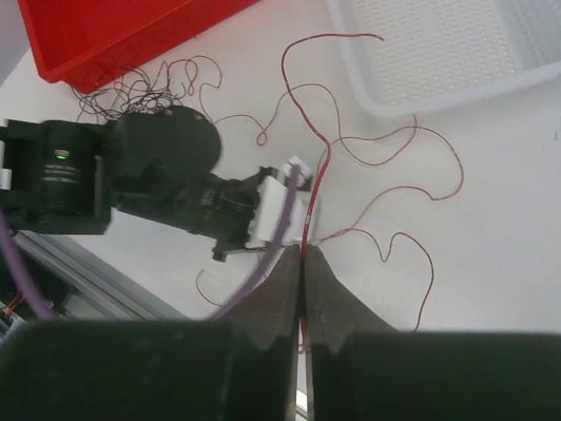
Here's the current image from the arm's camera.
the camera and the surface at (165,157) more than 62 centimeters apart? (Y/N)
N
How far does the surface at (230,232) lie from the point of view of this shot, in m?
0.382
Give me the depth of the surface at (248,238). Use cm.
37.0
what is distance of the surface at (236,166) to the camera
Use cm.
57.2
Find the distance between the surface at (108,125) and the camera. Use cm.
33.2
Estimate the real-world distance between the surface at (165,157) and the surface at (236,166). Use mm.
288
